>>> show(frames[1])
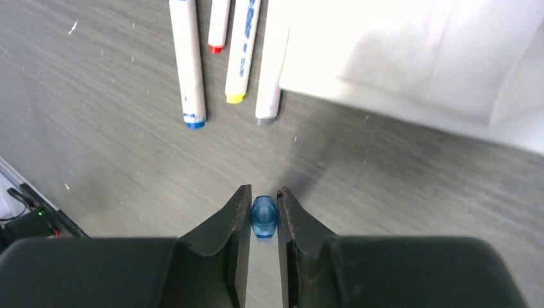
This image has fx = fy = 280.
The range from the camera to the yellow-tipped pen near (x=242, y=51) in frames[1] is 0.153 meters.
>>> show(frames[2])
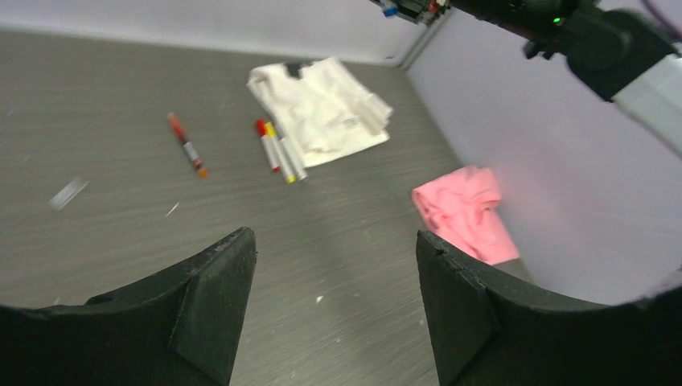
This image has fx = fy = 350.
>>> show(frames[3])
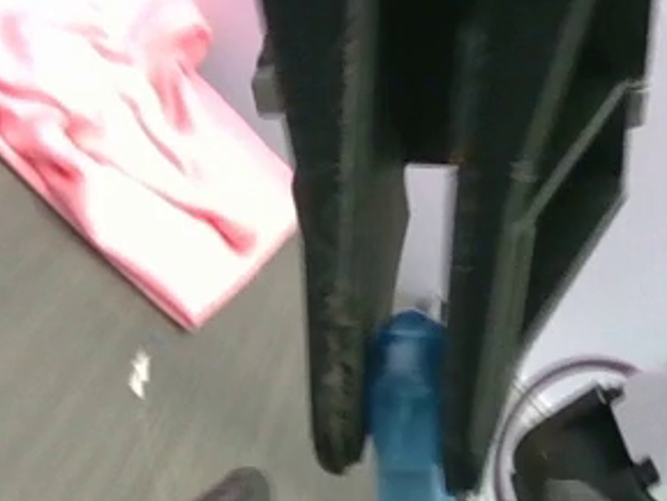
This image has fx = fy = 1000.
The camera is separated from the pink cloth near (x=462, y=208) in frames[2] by 0.736 meters.
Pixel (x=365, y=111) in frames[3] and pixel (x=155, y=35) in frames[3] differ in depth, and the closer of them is pixel (x=365, y=111) in frames[3].
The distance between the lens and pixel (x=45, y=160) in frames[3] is 0.494 meters.
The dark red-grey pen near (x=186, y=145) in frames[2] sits 0.526 meters from the camera.
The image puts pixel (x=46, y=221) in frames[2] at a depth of 0.398 meters.
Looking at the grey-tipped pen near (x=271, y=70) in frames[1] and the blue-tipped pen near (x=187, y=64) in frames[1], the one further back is the blue-tipped pen.
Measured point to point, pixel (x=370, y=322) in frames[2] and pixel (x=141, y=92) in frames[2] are 0.505 meters apart.
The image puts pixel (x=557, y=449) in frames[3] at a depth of 0.452 meters.
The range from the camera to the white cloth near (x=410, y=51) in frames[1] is 0.097 meters.
